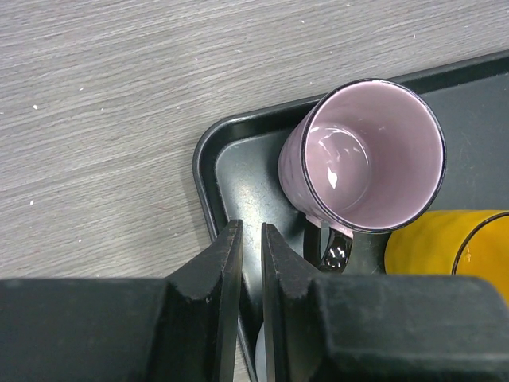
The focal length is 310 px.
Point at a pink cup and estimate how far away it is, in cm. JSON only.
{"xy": [361, 167], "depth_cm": 25.6}
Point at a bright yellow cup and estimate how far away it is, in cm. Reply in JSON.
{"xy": [465, 242], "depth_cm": 18.6}
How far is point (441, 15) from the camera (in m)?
0.279
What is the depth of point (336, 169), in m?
0.253
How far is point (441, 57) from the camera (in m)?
0.278
